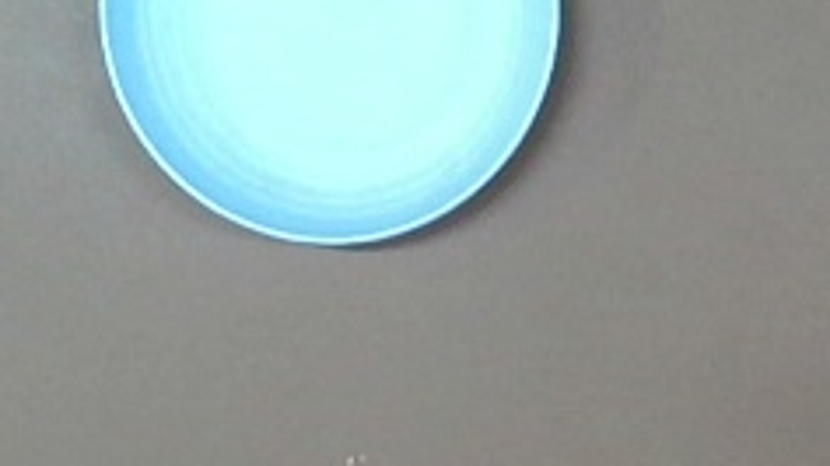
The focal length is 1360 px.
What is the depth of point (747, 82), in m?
0.603
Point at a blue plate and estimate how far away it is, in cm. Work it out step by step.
Location: (330, 8)
Endpoints: (99, 8), (562, 8)
Apparent size = 562 − 99 = 463 px
True size ≈ 19.9 cm
Distance from the camera = focal length × true size / apparent size = 1360 × 19.9 / 463 = 58.5 cm
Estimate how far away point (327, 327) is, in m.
0.626
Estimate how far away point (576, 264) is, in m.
0.618
